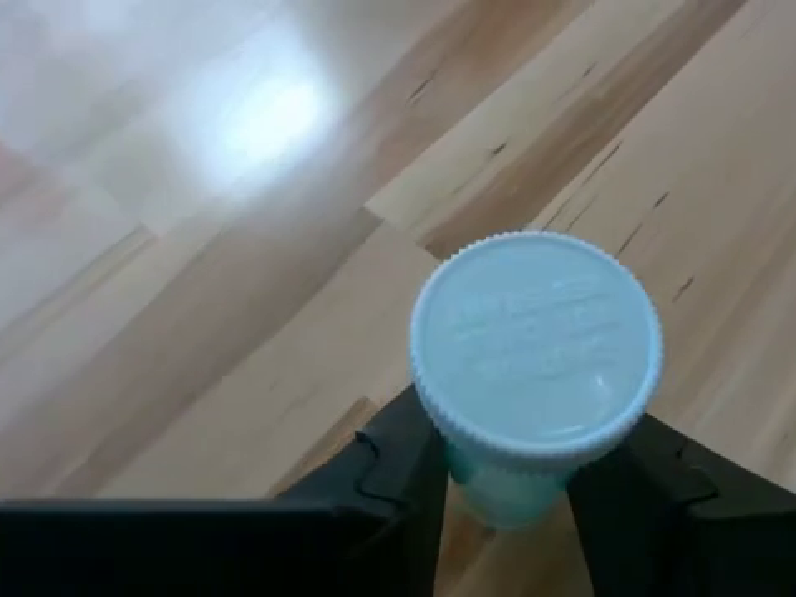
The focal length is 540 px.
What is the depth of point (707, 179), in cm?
14.5
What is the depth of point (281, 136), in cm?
17.6
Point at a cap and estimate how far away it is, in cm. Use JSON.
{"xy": [534, 340], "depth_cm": 5.9}
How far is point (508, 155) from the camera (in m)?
0.159
